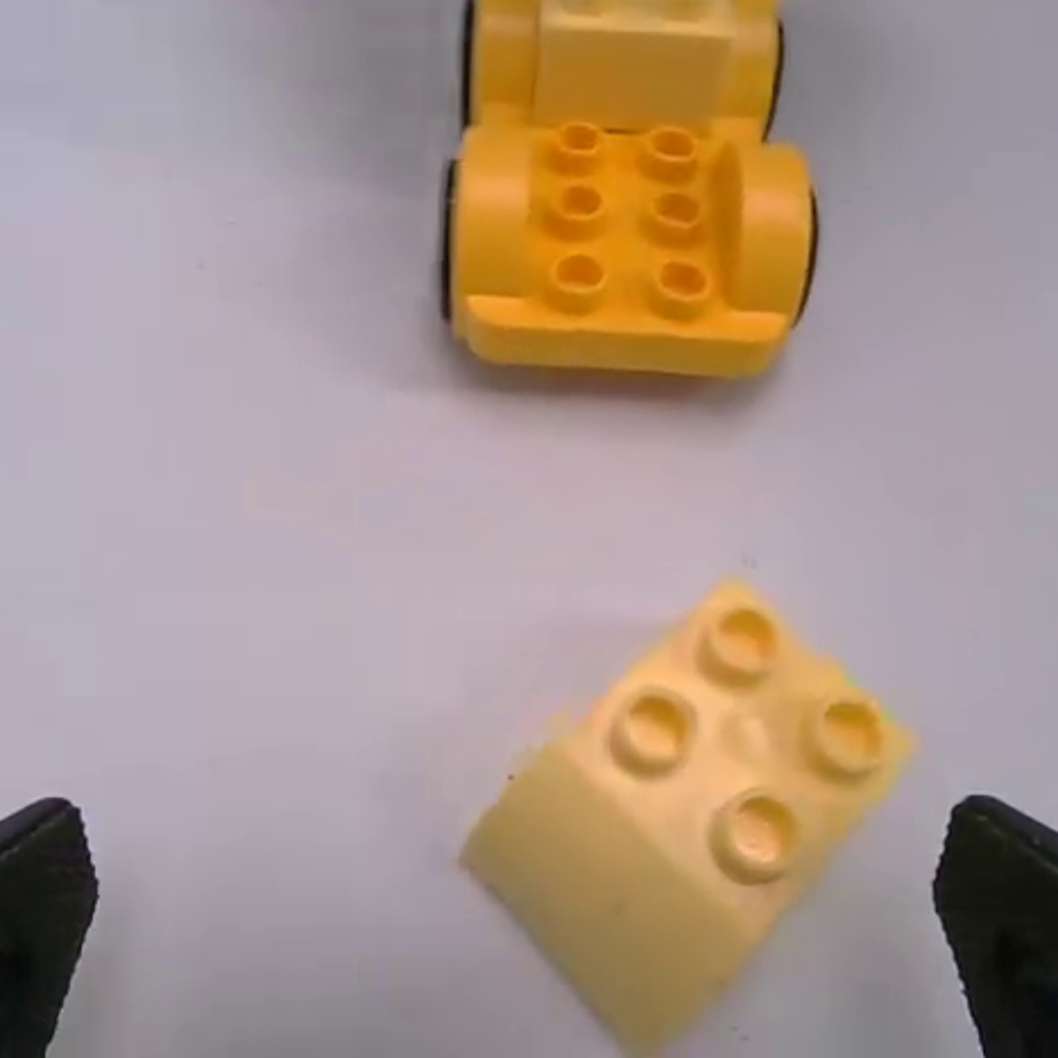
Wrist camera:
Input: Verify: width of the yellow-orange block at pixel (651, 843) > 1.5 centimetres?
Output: yes
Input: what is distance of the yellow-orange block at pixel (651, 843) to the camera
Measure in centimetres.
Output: 10.2
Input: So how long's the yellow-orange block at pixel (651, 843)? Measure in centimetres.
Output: 5.2
